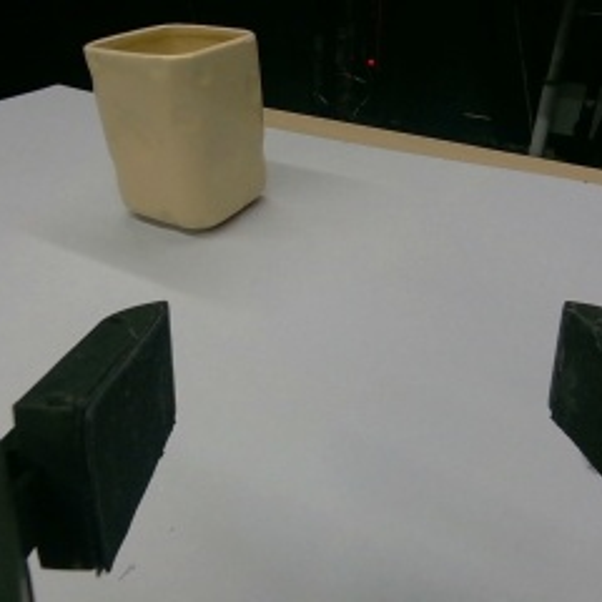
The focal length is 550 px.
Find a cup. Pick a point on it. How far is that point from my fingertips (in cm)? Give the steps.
Where the fingertips would meet: at (358, 332), depth ≈ 11.2 cm
Cup: at (174, 71), depth ≈ 28.8 cm
Ahead = object depth - fingertip depth = 28.8 - 11.2 = 17.6 cm
Right of the fingertips ≈ -8.3 cm
Down from the fingertips ≈ -12.8 cm
Distance = √(ahead² + right² + down²) = √(17.6² + (-8.3)² + (-12.8)²) = 23.3 cm
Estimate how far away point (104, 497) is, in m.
0.07
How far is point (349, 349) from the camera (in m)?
0.26
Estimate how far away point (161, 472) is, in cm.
20.9
